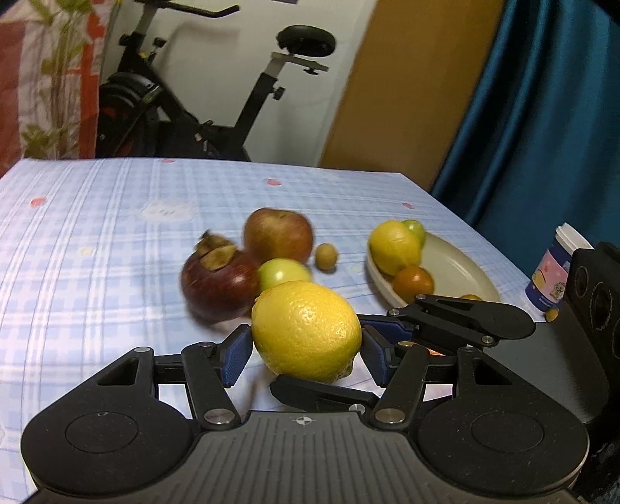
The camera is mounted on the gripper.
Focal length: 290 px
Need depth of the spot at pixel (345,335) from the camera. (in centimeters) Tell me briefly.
About 12.1 cm from the camera.

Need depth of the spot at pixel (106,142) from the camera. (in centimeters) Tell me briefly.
About 87.8 cm from the camera.

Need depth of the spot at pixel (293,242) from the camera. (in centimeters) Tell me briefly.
About 22.2 cm from the camera.

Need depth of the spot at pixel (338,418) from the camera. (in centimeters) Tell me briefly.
About 6.0 cm from the camera.

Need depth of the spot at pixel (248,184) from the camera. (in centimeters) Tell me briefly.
About 36.8 cm from the camera.

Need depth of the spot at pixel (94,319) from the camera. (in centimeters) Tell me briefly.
About 15.7 cm from the camera.

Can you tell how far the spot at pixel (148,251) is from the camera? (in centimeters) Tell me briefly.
Roughly 22.6 cm from the viewpoint.

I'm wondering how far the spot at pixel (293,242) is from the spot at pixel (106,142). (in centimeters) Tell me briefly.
Roughly 112.8 cm.

